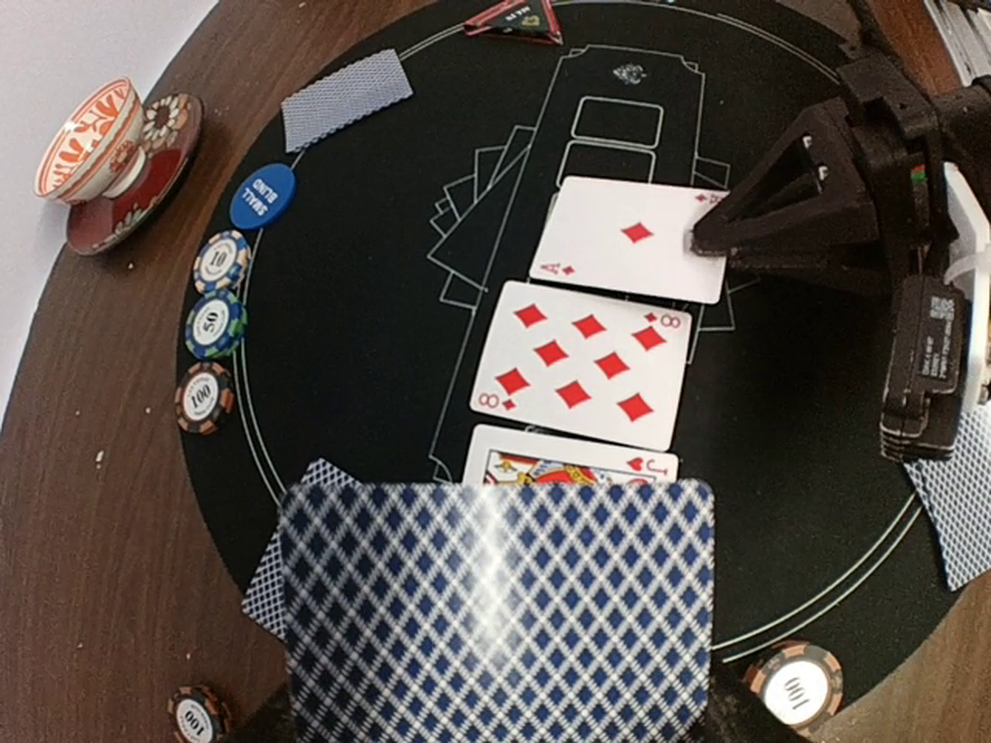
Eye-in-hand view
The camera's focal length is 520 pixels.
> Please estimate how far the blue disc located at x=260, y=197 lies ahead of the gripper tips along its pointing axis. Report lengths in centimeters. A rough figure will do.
24 cm
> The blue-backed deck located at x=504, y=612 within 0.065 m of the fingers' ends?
yes
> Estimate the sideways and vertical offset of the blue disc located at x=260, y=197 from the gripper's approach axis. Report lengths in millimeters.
155 mm left; 77 mm up
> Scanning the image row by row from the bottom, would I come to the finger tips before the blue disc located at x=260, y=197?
yes
